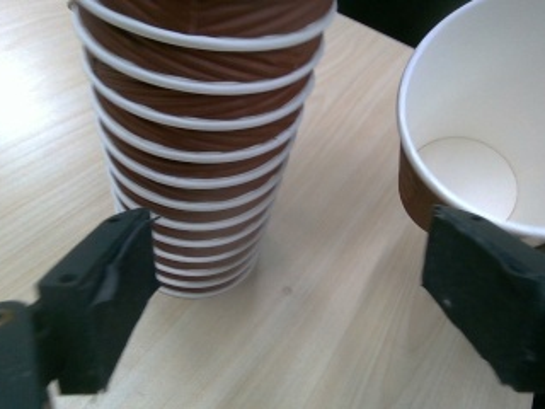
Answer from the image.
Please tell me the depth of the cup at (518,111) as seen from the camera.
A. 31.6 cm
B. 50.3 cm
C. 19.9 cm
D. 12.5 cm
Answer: C.
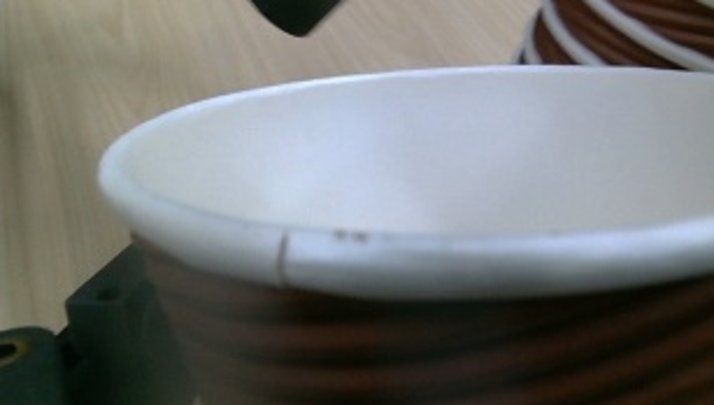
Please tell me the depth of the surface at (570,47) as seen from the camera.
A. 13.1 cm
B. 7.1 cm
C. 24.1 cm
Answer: A.
